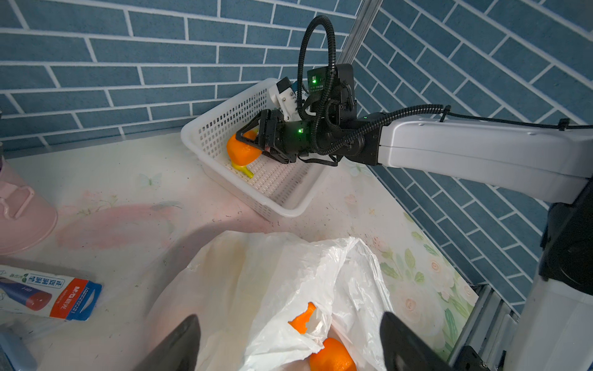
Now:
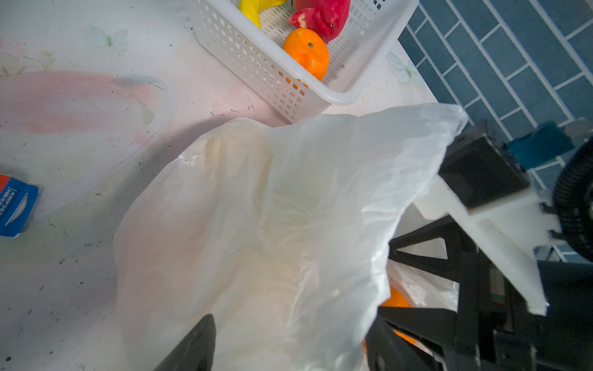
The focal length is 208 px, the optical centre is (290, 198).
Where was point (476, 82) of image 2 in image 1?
[408, 172]
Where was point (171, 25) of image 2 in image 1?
[189, 164]
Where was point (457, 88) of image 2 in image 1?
[398, 176]
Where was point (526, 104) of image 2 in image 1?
[445, 189]
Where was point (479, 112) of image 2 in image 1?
[416, 192]
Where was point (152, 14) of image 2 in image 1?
[177, 159]
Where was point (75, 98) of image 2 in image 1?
[127, 222]
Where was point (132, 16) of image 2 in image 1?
[165, 163]
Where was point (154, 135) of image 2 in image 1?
[174, 240]
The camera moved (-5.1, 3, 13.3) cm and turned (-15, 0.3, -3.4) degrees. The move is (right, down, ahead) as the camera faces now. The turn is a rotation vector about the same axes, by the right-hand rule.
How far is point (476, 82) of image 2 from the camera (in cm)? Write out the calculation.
Match in image 1: (408, 172)
Lens distortion: small, but non-square pixels can throw off triangulation
Depth ≈ 47.1 cm
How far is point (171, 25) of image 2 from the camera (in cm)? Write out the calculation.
Match in image 1: (189, 164)
Lens distortion: small, but non-square pixels can throw off triangulation
Depth ≈ 29.8 cm
